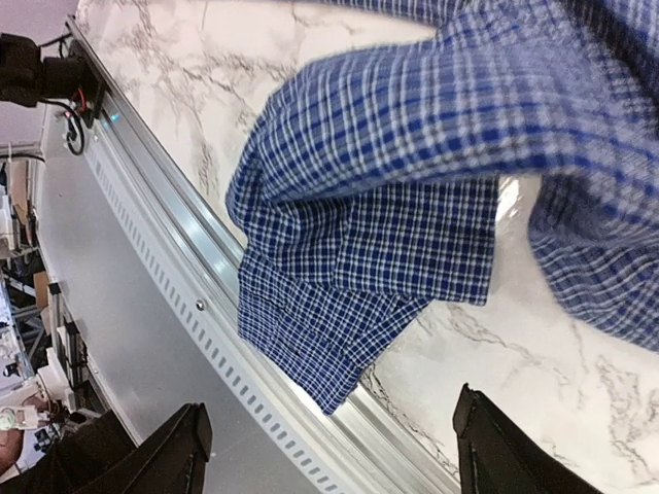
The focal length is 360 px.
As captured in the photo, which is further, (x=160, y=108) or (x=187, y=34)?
(x=160, y=108)

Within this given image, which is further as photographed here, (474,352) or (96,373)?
(96,373)

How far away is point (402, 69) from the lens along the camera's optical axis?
0.09m

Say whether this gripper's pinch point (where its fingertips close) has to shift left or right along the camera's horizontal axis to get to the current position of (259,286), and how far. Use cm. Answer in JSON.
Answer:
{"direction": "left", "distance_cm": 4.3}

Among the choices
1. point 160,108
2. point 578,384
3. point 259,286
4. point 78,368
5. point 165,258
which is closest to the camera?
point 578,384

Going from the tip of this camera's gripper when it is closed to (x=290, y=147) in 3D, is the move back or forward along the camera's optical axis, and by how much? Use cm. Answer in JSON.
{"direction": "forward", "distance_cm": 2.8}

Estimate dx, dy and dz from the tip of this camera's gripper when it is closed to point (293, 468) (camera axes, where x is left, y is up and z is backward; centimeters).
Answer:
(2.5, -14.9, -18.0)

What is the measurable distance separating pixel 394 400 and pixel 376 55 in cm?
18.9

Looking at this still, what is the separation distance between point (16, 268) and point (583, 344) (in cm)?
379.1

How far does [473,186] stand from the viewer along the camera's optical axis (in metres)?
0.16

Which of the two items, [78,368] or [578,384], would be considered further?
[78,368]

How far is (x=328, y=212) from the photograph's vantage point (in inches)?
6.87

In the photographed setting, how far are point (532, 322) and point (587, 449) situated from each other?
0.295ft

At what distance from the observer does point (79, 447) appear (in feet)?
2.12

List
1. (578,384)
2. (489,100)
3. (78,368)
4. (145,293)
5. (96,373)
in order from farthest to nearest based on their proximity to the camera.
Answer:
1. (78,368)
2. (96,373)
3. (145,293)
4. (578,384)
5. (489,100)

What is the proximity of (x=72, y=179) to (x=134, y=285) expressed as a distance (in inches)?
9.79

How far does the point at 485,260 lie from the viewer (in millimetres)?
154

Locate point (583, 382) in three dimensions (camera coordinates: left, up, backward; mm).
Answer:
(-134, -70, -138)

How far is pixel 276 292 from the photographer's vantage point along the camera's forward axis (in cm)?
23.1

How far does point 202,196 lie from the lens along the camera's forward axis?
0.885 feet

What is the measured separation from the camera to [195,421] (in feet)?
0.29

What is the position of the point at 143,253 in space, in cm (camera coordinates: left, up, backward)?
(18.8, -1.0, -34.6)

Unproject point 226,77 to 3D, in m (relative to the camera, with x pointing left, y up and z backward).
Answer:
(0.070, 0.122, -0.235)

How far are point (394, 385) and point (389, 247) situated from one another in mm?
90

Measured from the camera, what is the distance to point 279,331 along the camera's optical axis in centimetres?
23.8

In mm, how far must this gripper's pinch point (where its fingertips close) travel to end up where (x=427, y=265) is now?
95

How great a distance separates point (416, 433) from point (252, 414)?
15.5cm
